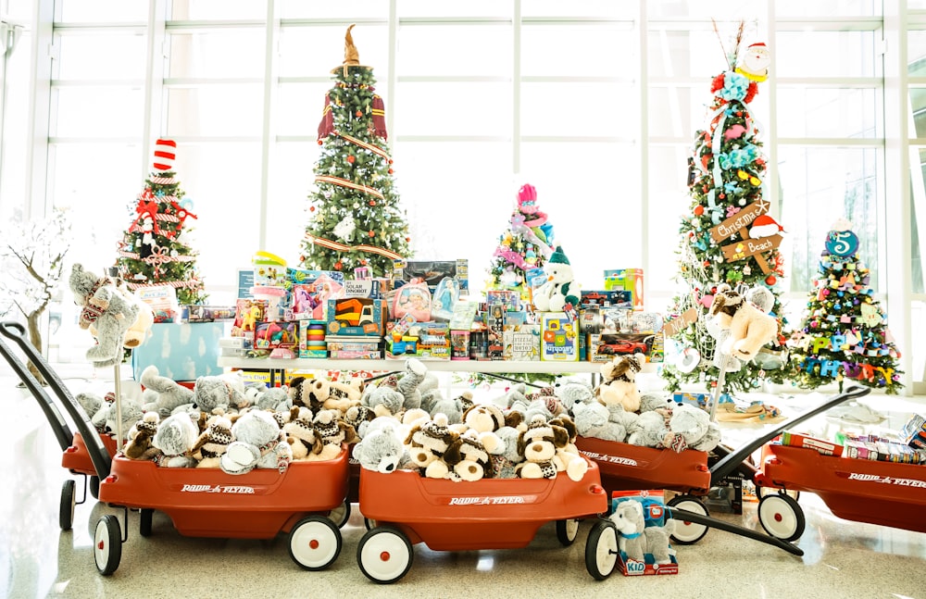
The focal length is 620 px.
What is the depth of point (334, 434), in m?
2.219
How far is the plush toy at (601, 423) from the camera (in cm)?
233.8
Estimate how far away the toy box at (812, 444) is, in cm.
221.9
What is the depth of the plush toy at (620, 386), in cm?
244.7
